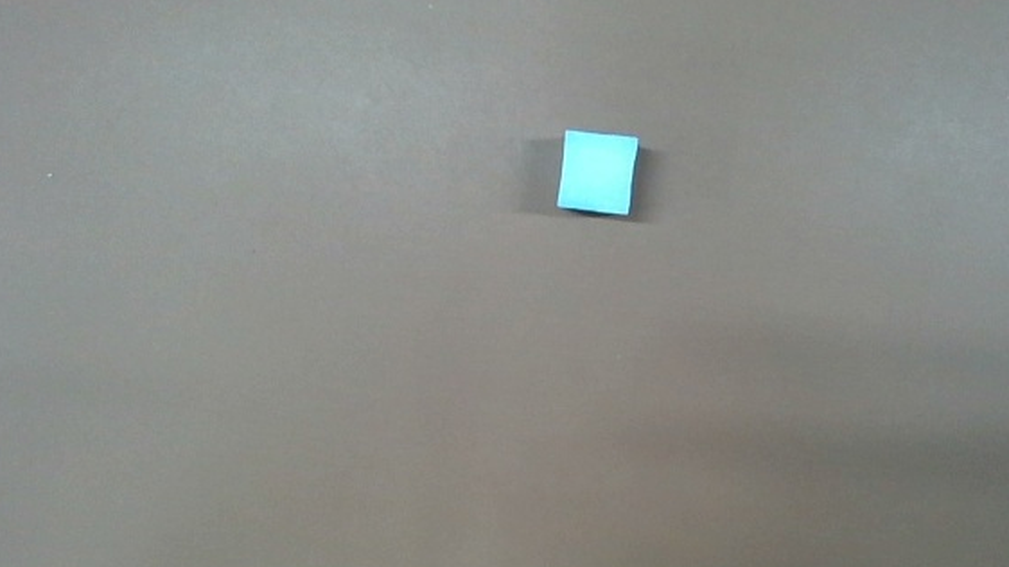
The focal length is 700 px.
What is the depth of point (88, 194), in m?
0.638
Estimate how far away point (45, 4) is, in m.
0.602
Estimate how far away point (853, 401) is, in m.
0.657
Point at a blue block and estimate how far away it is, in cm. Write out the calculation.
Location: (596, 182)
Opposite edges: (592, 210), (602, 135)
Size in the image = sqrt((602 - 592)^2 + (210 - 135)^2) = 76 px
True size ≈ 5.9 cm
Distance = focal length * true size / size in the image = 700 * 5.9 / 76 = 54.3 cm
